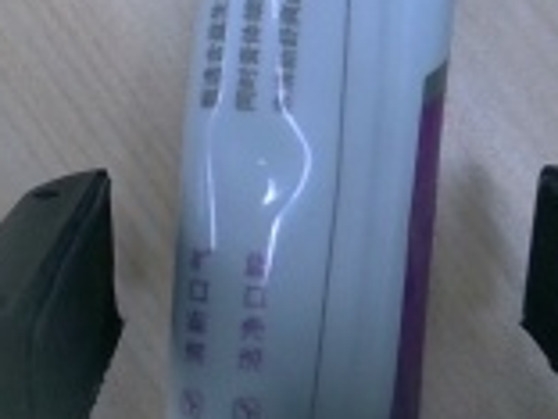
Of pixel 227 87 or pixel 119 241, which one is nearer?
pixel 227 87

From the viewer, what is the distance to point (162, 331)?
0.386 ft

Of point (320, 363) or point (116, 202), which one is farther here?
point (116, 202)

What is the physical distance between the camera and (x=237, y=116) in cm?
8.7

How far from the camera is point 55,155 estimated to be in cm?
11.4

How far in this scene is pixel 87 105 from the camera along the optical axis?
11.4 cm

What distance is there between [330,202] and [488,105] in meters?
0.041

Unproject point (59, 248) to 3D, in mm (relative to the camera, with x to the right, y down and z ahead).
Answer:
(-22, 4, 76)

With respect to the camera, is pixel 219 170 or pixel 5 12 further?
pixel 5 12

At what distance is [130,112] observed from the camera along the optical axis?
4.51 inches

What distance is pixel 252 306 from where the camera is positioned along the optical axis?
0.291 ft

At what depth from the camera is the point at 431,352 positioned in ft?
0.395

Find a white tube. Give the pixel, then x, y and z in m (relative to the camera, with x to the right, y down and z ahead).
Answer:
(323,91), at (0.005, -0.013, 0.088)

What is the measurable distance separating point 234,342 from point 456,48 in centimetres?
5.8

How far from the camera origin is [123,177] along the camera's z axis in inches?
4.54

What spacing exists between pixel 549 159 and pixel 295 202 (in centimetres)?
5.0

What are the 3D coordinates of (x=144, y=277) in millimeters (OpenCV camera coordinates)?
(-20, 10, 117)

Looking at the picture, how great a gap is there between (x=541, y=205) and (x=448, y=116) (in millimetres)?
28
